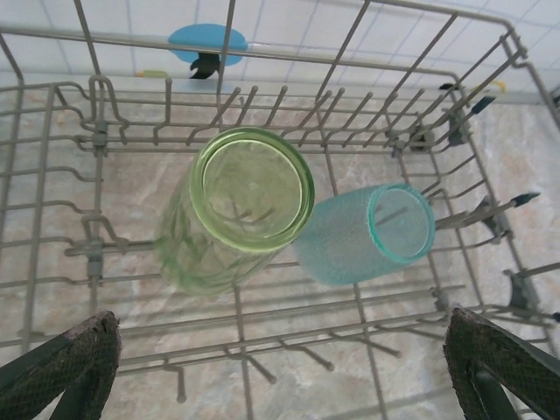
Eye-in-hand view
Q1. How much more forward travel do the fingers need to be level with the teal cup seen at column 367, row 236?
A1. About 11.7 centimeters.

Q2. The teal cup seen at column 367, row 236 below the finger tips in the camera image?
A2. No.

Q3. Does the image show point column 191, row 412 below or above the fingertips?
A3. Below.

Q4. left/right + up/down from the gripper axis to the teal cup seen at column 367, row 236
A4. Right 5.5 centimeters and down 4.2 centimeters.

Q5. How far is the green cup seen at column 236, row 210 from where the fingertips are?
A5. About 7.3 centimeters.

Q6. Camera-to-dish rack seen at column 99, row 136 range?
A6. About 29.9 centimeters.

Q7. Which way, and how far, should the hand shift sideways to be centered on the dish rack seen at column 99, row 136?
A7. Left 16.0 centimeters.

